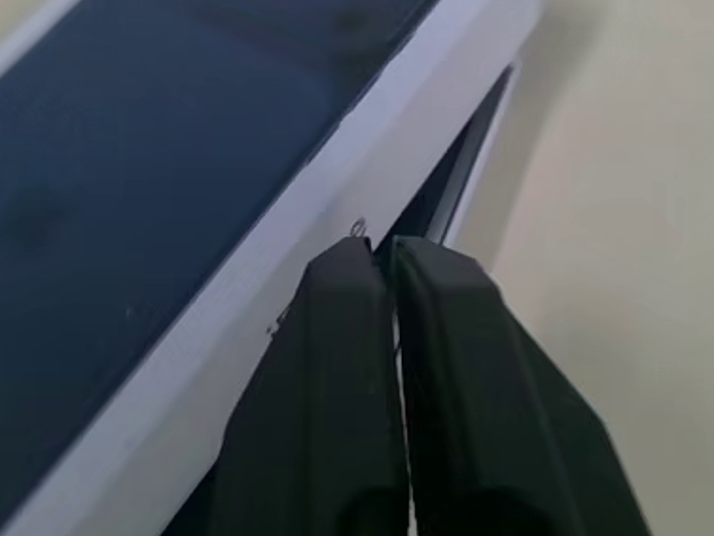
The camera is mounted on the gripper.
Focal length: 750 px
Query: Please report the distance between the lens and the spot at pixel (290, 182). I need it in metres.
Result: It's roughly 0.113 metres from the lens.
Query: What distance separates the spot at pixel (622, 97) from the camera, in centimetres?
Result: Depth: 17.5 centimetres.
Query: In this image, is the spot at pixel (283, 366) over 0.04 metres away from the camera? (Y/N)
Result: Y.
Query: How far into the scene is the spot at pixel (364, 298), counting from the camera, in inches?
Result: About 3.0 inches.
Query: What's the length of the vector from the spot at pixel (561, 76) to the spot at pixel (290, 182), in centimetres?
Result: That's roughly 9.0 centimetres.
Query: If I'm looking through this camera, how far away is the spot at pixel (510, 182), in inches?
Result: Approximately 6.5 inches.
